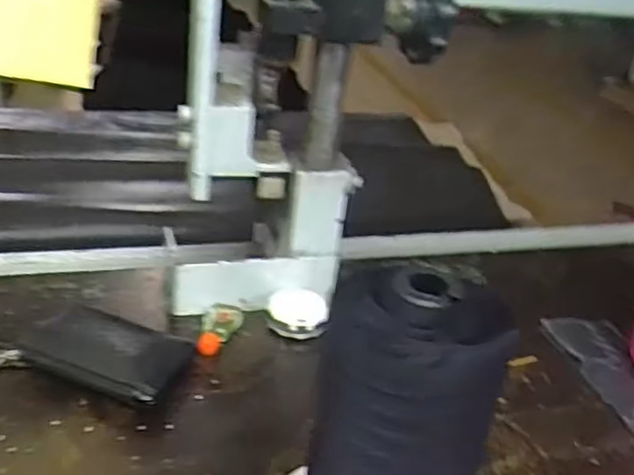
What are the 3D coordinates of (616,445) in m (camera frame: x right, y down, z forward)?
(0.206, 0.143, 0.468)

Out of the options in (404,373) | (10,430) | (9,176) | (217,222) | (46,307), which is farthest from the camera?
(9,176)

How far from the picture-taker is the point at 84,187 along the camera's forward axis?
1.410 m

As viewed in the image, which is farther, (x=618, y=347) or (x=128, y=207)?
(x=128, y=207)

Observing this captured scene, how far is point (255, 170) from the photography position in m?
0.510

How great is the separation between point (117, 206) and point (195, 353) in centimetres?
93.6

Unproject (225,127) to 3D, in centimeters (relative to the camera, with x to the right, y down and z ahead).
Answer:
(-6.5, -7.8, 48.3)

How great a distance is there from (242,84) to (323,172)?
0.298 ft

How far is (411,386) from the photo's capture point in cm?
26.4

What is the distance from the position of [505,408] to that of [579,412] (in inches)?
2.12

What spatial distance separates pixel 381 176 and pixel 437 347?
1801 millimetres

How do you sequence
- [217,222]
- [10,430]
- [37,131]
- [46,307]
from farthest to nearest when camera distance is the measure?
[37,131] > [217,222] > [46,307] > [10,430]

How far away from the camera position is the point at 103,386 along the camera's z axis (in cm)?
46.1

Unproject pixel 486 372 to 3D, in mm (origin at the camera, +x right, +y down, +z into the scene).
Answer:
(70, 56, 280)

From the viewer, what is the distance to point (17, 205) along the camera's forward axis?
1350 mm

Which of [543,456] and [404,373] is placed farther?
[543,456]

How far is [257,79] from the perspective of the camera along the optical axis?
0.518 metres

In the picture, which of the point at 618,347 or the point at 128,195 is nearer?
the point at 618,347

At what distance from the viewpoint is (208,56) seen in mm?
459

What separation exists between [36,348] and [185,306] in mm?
116

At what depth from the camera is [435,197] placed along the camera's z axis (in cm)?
186.5

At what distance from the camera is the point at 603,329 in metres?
0.612

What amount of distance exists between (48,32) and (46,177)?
1.016 meters
